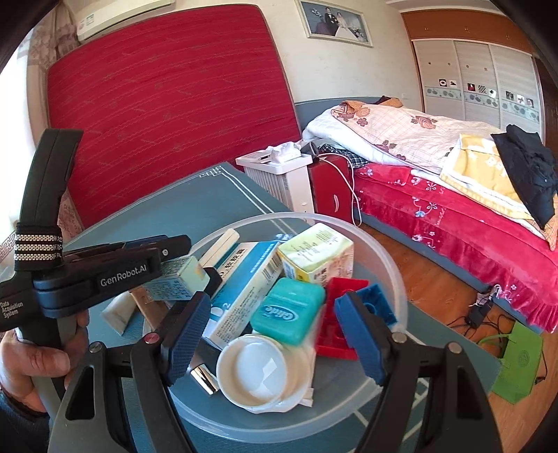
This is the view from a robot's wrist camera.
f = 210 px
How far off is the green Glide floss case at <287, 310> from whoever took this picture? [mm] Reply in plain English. The depth of the green Glide floss case at <287, 310> is 137 millimetres.
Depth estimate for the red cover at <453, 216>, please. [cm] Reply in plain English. Measured from the camera, the red cover at <453, 216> is 78 centimetres away.
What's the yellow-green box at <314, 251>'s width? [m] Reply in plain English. Width-wise, the yellow-green box at <314, 251> comes in at 0.06 metres.
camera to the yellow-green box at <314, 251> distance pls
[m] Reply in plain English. The range from the camera to the yellow-green box at <314, 251> is 0.17 metres.
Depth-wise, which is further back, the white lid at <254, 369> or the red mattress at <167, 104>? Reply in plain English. Comparing the white lid at <254, 369> with the red mattress at <167, 104>, the object at greater depth is the red mattress.
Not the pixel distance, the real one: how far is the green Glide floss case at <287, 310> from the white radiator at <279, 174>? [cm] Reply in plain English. Measured in 3D, the distance from the green Glide floss case at <287, 310> to the white radiator at <279, 174> is 88 centimetres.
